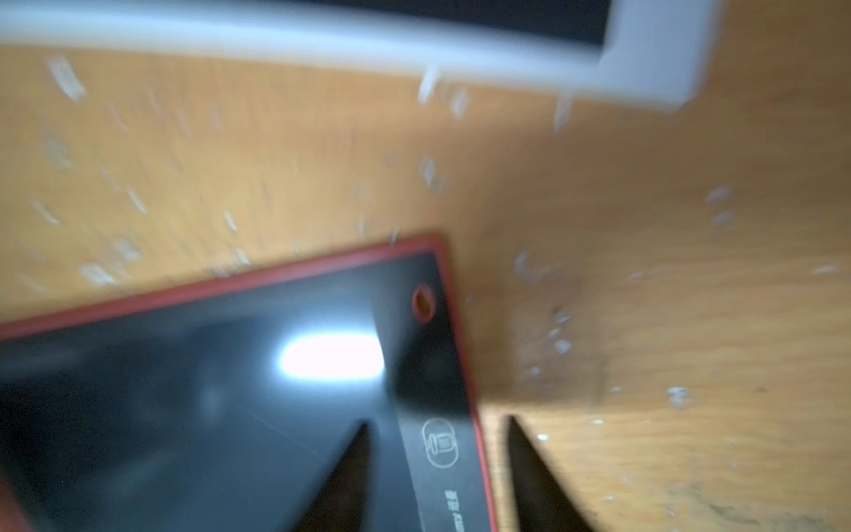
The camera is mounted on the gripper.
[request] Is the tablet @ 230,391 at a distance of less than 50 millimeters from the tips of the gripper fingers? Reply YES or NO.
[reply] NO
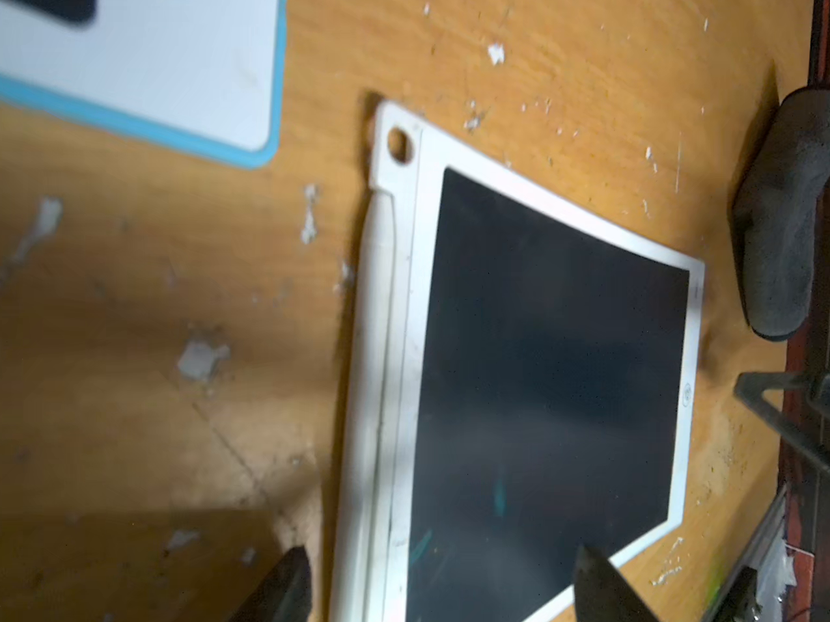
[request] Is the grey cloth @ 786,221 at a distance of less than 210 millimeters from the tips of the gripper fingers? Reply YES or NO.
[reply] NO
